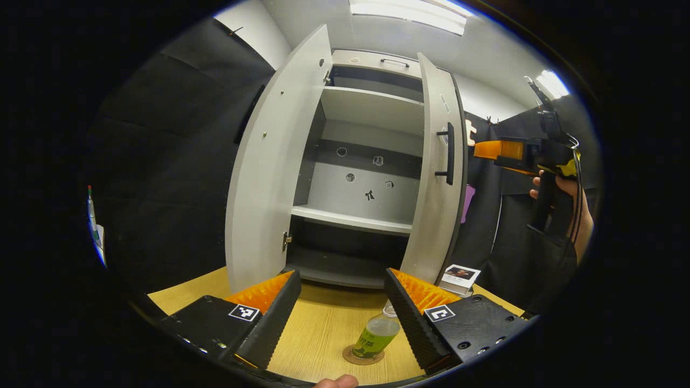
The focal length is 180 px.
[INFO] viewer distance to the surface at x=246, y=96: 737 mm
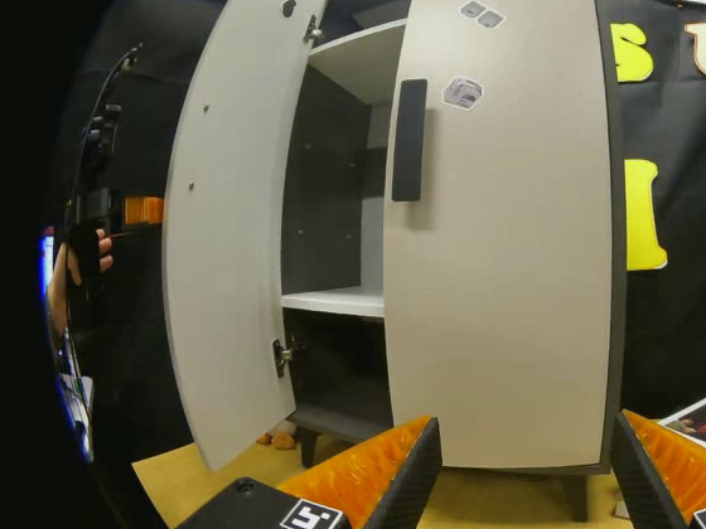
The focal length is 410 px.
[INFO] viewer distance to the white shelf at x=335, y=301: 654 mm
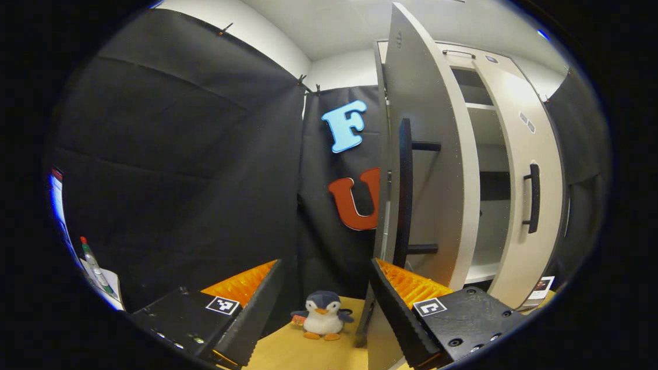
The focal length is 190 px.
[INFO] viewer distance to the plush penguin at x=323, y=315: 412 mm
